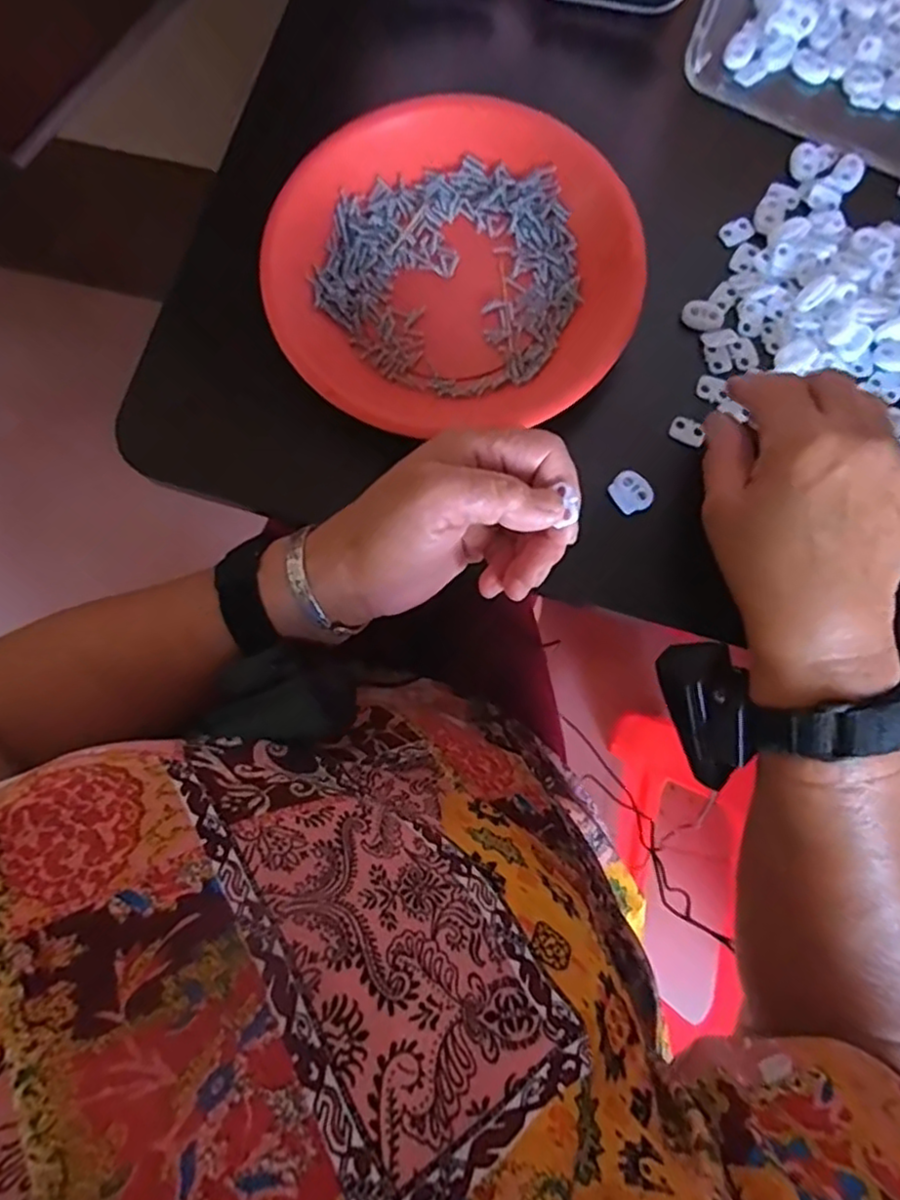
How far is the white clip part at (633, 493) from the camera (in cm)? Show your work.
Endpoints: (617, 475), (645, 511)
True size ≈ 2.4 cm
Apparent size = sqrt((645 - 617)^2 + (511 - 475)^2) = 46 px
Focal length ≈ 670 px
Distance = focal length * true size / apparent size = 670 * 2.4 / 46 = 35.0 cm
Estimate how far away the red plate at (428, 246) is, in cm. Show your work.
Endpoints: (258, 267), (646, 267)
True size ≈ 21.1 cm
Apparent size = 646 - 258 = 388 px
Distance = focal length * true size / apparent size = 670 * 21.1 / 388 = 36.4 cm
